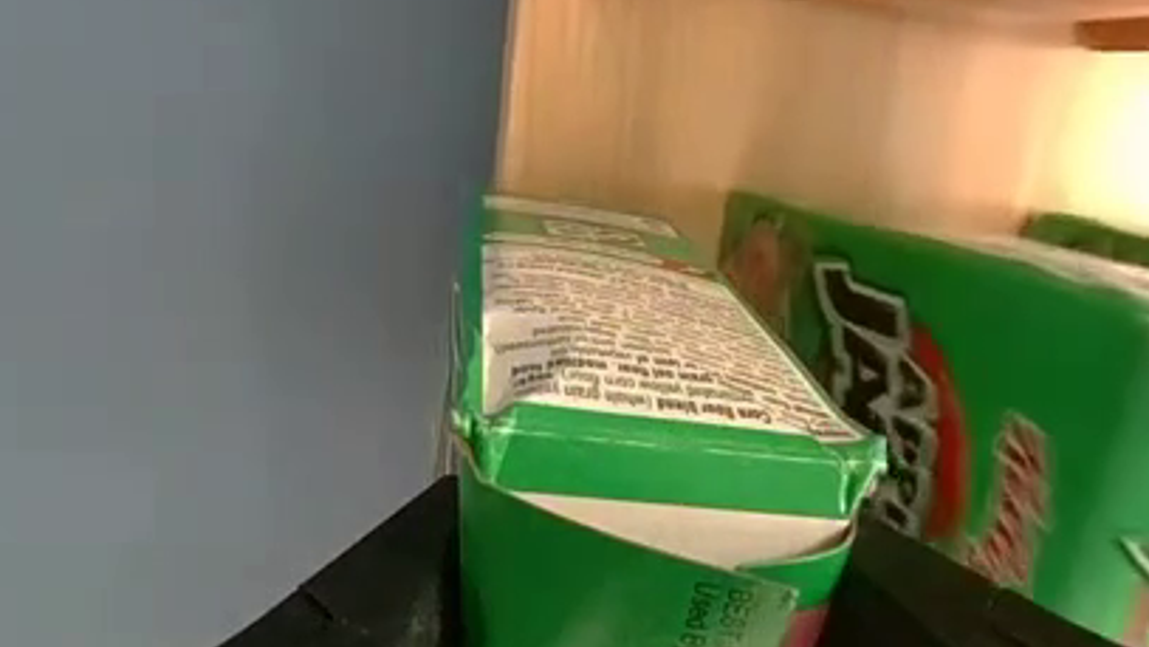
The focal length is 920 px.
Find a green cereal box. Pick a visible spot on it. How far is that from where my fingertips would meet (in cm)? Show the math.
Where the fingertips would meet: pixel (641, 526), depth ≈ 10.9 cm
Green cereal box: pixel (667, 470), depth ≈ 7.6 cm
Ahead = object depth − fingertip depth = 7.6 − 10.9 = -3.3 cm
Right of the fingertips ≈ -0.1 cm
Down from the fingertips ≈ -1.0 cm
Total distance = √(ahead² + right² + down²) = √((-3.3)² + (-0.1)² + (-1.0)²) = 3.4 cm
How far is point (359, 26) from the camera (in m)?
0.227
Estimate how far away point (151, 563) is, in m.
0.254
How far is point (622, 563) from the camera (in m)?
0.077
